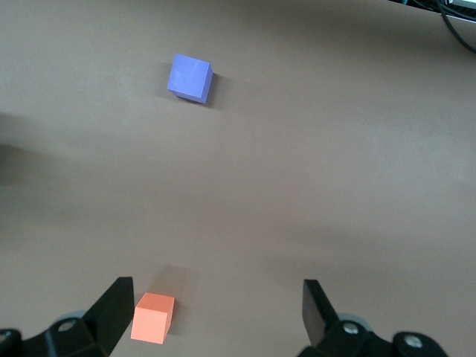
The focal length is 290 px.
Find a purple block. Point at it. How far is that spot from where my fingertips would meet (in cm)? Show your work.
Where the fingertips would meet: at (220, 284), depth ≈ 16.4 cm
Purple block: at (190, 77), depth ≈ 47.7 cm
Forward = object depth − fingertip depth = 47.7 − 16.4 = 31.3 cm
Right of the fingertips ≈ -7.2 cm
Down from the fingertips ≈ -22.9 cm
Total distance = √(forward² + right² + down²) = √(31.3² + (-7.2)² + (-22.9)²) = 39.4 cm
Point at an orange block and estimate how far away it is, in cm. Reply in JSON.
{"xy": [152, 318], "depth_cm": 52.6}
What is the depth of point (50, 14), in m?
0.524
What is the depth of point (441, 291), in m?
0.578
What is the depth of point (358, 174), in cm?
55.3
